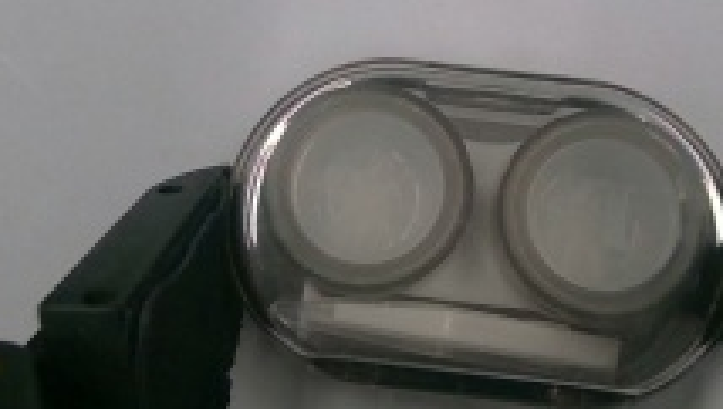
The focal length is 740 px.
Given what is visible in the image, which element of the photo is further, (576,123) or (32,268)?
(32,268)

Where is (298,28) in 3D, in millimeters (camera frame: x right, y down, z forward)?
(-10, -28, 115)

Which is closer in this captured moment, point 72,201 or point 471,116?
point 471,116

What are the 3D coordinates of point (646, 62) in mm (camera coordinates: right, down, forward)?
(44, -22, 110)

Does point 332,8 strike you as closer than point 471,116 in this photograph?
No

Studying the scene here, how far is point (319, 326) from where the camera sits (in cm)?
8.3

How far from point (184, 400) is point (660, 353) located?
0.171 ft

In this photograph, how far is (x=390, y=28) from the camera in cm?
11.4

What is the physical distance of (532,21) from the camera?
0.112m

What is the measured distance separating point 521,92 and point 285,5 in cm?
4.6

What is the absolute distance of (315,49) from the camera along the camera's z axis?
0.375 ft

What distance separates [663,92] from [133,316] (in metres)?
0.083

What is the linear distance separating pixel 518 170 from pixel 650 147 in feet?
0.052

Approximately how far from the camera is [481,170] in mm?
87

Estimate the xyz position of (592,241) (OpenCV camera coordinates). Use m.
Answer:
(0.026, 0.004, 0.081)

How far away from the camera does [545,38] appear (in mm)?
112

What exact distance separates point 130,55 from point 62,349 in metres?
0.062

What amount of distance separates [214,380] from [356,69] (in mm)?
40

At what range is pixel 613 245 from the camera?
8.1 centimetres

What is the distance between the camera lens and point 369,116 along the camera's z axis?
85 millimetres

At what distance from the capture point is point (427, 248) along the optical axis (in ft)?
0.266
